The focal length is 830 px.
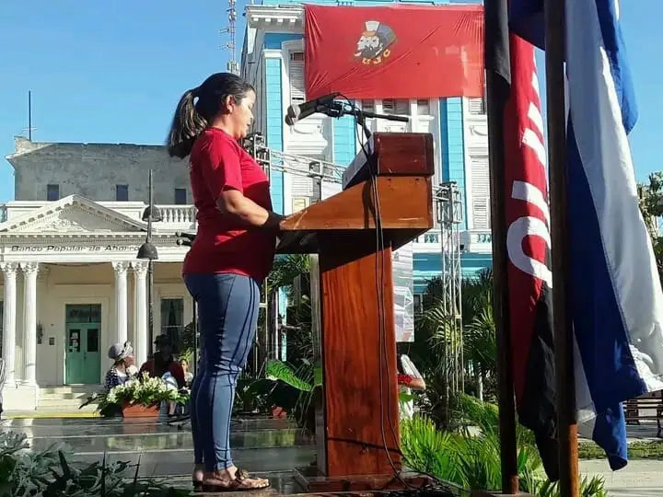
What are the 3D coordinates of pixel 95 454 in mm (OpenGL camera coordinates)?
(-1360, -1185, -4793)

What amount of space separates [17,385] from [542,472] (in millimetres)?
30198

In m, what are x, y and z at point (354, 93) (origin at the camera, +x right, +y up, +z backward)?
(0.79, 5.20, -27.89)

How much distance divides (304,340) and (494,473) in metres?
13.2

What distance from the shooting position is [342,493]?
9.73ft

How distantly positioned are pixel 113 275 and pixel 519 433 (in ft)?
108

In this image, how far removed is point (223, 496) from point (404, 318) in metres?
11.0

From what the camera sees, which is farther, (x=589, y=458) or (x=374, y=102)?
(x=374, y=102)

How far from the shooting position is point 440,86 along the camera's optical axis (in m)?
28.7

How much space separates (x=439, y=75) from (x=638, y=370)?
27048 mm

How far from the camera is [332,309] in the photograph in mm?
3186

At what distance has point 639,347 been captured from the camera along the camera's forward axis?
251cm

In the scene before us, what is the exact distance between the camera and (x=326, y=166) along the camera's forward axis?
17266 millimetres

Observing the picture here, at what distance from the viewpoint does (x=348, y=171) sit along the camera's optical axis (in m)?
3.58

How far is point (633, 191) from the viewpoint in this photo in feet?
8.56

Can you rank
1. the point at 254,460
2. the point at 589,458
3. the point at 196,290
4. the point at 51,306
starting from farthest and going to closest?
the point at 51,306
the point at 589,458
the point at 254,460
the point at 196,290

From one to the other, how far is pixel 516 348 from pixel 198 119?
154 centimetres

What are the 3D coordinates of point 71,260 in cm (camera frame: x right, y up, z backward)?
(-1020, -45, -3266)

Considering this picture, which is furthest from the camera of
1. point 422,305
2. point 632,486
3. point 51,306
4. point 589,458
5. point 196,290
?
point 51,306

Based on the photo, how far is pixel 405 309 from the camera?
13852mm

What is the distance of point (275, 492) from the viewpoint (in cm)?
302

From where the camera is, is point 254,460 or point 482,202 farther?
point 482,202

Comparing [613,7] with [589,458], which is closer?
[613,7]
